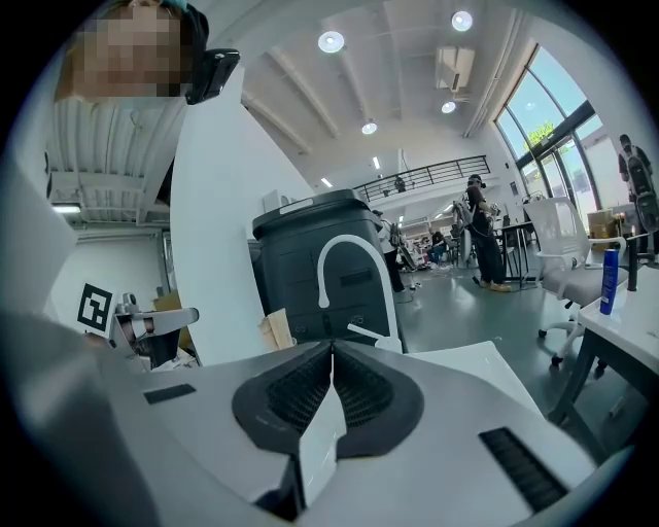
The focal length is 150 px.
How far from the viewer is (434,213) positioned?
183.25 inches

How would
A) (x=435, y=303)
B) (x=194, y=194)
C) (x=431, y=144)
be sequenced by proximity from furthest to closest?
(x=431, y=144) → (x=435, y=303) → (x=194, y=194)

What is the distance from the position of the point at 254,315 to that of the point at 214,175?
571 millimetres

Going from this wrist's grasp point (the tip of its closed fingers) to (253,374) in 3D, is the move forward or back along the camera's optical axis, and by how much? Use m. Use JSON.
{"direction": "back", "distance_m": 0.048}

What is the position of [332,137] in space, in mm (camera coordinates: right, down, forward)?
(-10, -4519, 4606)

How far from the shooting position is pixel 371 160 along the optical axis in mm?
4853

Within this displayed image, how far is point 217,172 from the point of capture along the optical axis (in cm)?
47.7

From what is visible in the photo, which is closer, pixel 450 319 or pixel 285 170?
pixel 450 319

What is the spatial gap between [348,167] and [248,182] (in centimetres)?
463.1

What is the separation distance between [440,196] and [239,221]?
555.4 cm

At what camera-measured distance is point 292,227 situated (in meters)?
0.590

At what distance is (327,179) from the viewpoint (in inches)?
226.55

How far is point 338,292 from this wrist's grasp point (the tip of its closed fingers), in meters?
0.468

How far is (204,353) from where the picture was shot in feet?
1.183

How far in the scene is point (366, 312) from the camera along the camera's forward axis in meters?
0.563

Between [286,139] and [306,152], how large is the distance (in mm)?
1042

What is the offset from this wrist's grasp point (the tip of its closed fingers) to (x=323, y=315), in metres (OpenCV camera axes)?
(-0.026, 0.145, 0.479)

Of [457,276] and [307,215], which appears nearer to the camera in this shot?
[307,215]

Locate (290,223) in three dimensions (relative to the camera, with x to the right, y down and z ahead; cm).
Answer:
(-16.3, -16.1, 59.0)

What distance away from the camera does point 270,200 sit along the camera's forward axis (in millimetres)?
1871

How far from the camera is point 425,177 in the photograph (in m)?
4.343

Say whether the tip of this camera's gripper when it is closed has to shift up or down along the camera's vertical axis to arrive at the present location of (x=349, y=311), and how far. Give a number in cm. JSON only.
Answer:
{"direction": "down", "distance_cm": 12.3}

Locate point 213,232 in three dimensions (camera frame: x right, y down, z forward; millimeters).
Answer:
(-414, -114, 460)

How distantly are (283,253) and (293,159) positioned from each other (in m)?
6.144

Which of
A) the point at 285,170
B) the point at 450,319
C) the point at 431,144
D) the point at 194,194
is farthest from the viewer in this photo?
the point at 431,144

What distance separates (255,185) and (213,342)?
207.2cm

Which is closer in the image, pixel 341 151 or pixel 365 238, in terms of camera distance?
pixel 365 238
